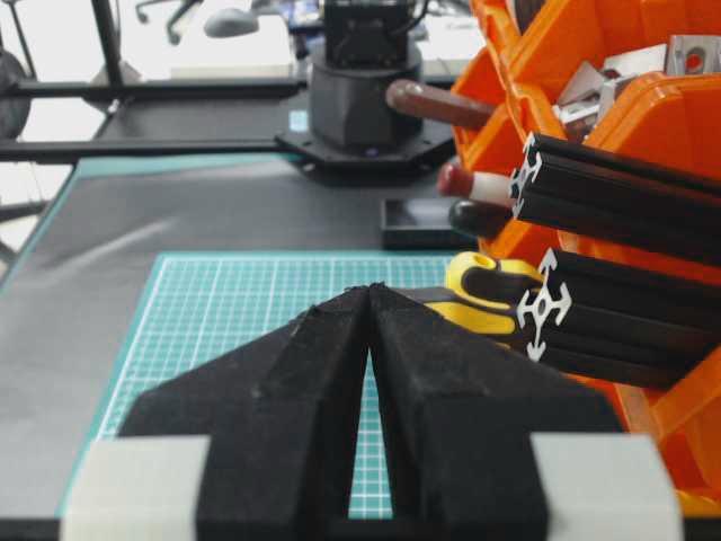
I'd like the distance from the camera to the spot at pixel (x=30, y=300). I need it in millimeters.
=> The spot at pixel (x=30, y=300) sits about 567 millimeters away.
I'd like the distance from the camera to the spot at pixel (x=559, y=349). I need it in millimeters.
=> The spot at pixel (x=559, y=349) sits about 202 millimeters away.
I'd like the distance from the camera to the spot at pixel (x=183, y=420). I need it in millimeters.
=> The spot at pixel (x=183, y=420) sits about 79 millimeters away.
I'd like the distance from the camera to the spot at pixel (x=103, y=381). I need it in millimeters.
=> The spot at pixel (x=103, y=381) sits about 499 millimeters away.
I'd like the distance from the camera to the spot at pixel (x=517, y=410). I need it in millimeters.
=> The spot at pixel (x=517, y=410) sits about 84 millimeters away.
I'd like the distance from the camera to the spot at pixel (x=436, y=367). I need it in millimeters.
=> The spot at pixel (x=436, y=367) sits about 98 millimeters away.
